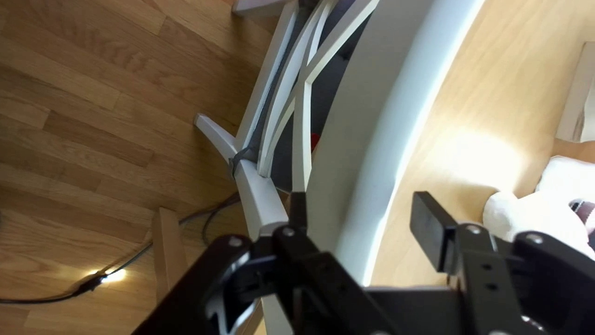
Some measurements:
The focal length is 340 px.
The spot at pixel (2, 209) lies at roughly 89.2 cm from the camera.
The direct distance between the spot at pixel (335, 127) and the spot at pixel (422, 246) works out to 9.7 cm.
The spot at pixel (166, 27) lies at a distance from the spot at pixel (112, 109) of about 26.4 cm.
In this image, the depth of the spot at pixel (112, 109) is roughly 92.1 cm.
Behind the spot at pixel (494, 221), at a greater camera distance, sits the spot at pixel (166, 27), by 45.1 cm.
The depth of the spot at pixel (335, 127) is 22.0 cm.
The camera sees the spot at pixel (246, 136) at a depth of 66.6 cm.
